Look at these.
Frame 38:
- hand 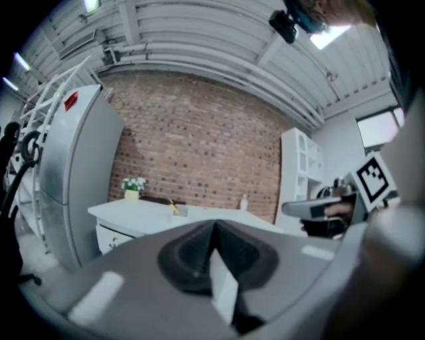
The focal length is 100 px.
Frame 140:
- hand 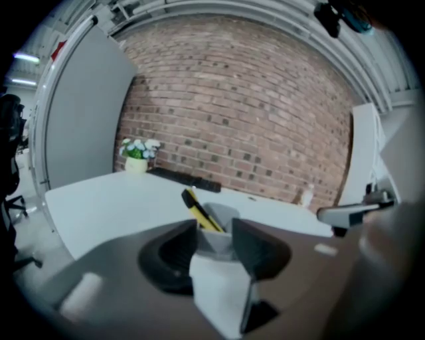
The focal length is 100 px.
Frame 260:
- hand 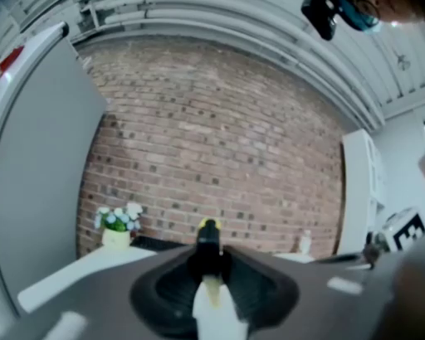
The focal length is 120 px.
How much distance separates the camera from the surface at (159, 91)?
740 millimeters
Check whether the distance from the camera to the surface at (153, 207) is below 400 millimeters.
nope
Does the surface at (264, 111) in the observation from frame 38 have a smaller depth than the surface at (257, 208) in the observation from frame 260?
nope
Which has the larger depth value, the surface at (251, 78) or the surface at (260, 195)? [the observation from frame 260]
the surface at (251, 78)
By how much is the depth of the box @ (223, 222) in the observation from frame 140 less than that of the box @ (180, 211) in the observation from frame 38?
354 millimeters
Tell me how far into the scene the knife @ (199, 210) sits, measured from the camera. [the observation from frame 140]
167 millimeters
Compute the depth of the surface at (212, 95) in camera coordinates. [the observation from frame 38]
1159 millimeters
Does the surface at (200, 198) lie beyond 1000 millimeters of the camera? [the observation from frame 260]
nope
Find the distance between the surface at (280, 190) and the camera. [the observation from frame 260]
764 millimeters
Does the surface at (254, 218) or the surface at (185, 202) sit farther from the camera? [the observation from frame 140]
the surface at (254, 218)
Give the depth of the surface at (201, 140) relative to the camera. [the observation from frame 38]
1069 millimeters
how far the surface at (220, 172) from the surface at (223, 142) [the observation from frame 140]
185 millimeters
